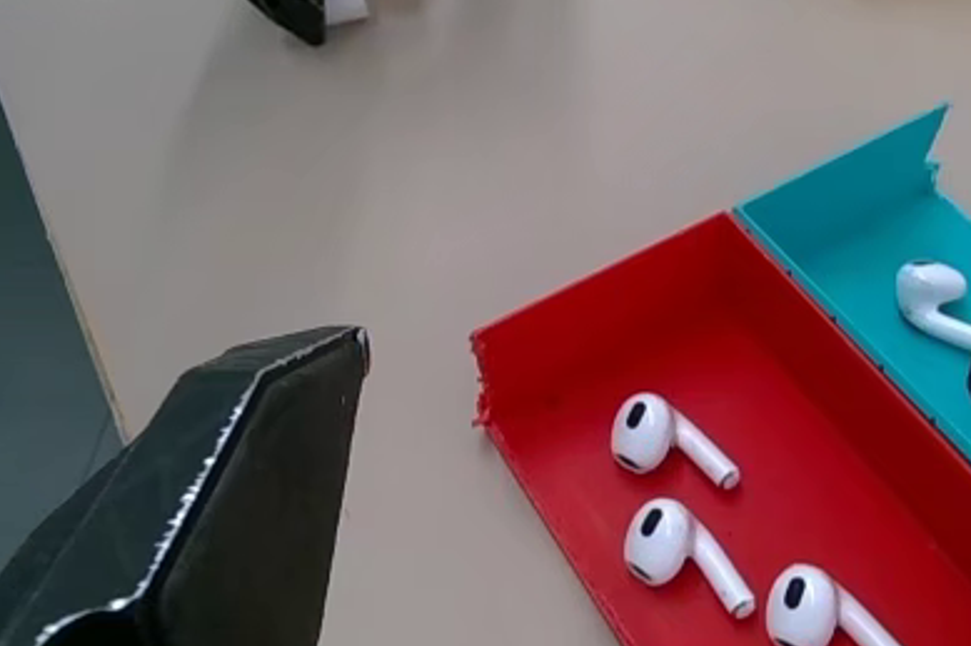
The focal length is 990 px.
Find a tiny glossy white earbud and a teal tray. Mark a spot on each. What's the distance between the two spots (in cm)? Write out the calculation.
Tiny glossy white earbud: pixel (927, 283), depth: about 24.7 cm
Teal tray: pixel (844, 223), depth: about 26.9 cm
Gap across the image: about 2.3 cm
Depth gap = 26.9 - 24.7 = 2.2 cm
Distance = sqrt(gap across the image^2 + depth gap^2) = sqrt(2.3^2 + 2.2^2) = 3.2 cm
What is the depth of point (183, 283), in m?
0.272
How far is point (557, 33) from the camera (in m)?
0.336
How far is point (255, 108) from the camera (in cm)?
32.0
